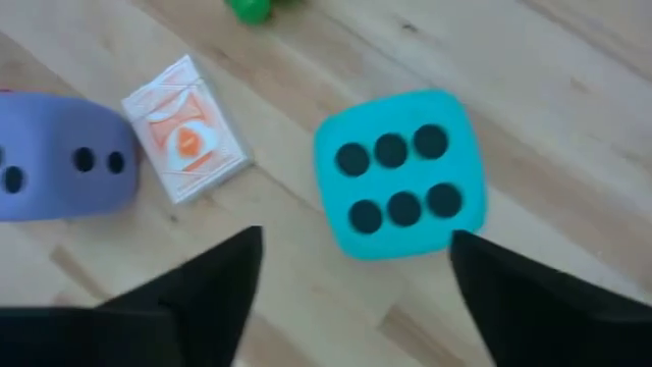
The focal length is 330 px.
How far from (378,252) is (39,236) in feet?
0.998

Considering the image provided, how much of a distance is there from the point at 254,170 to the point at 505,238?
186mm

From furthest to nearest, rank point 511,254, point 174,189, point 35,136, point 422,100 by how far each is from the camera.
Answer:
1. point 174,189
2. point 35,136
3. point 422,100
4. point 511,254

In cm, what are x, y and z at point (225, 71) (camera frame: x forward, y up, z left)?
(25.8, 8.8, 7.8)

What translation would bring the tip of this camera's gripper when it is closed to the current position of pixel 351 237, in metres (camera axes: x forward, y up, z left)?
(0.054, -0.007, -0.002)

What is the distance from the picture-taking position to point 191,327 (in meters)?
0.062

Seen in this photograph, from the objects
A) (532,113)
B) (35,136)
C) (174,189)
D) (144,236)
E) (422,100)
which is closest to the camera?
(422,100)

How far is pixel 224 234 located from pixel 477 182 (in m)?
0.187

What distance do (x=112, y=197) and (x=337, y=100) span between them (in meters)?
0.180

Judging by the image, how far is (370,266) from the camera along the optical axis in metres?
0.240

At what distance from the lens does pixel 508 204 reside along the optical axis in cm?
22.5

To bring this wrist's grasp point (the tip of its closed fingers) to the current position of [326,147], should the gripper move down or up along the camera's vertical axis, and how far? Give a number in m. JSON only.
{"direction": "up", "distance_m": 0.037}

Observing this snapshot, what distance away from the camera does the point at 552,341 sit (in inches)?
2.55

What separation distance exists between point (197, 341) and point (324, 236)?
183mm

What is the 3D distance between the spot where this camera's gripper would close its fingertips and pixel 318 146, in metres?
0.070

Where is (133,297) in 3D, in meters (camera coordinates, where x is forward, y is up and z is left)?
(0.061, -0.021, 0.036)

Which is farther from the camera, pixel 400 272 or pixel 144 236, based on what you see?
pixel 144 236

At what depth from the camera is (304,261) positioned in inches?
9.79

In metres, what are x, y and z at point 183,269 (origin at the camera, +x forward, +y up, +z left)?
(0.074, -0.019, 0.032)

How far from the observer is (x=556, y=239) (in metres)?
0.220

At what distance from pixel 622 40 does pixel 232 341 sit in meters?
0.284

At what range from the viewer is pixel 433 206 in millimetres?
155

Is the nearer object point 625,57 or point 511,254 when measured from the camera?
point 511,254

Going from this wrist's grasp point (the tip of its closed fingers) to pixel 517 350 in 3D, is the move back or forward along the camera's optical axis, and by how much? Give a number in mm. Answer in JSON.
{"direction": "back", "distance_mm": 34}

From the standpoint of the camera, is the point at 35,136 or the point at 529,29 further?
the point at 529,29

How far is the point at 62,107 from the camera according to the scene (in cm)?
20.9

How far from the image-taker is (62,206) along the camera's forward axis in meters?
0.208
